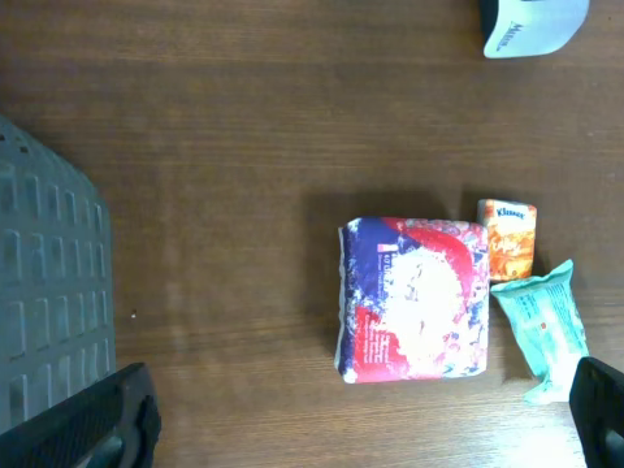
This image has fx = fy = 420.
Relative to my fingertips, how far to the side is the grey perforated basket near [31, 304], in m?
About 0.190 meters to the left.
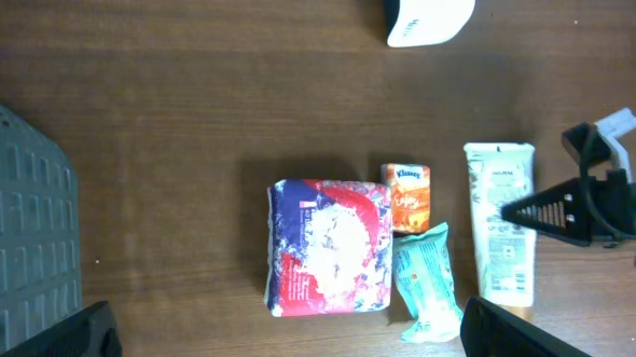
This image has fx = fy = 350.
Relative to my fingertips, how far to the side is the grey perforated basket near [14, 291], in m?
About 0.187 meters to the left.
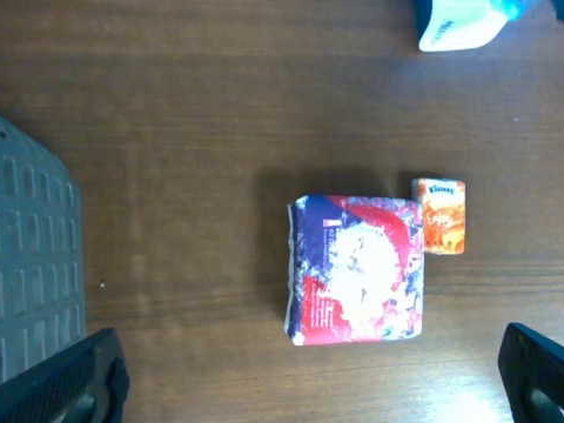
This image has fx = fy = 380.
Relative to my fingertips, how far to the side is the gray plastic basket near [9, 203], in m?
About 0.196 meters to the left.
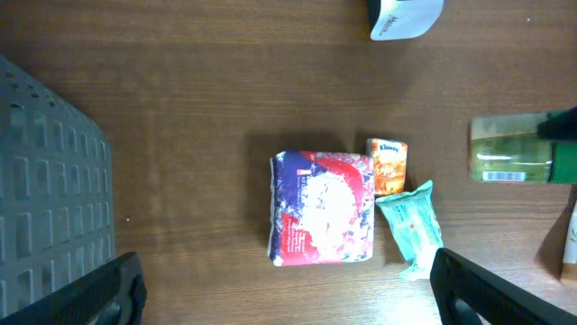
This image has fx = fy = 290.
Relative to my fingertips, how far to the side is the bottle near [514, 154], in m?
About 0.192 meters to the right.
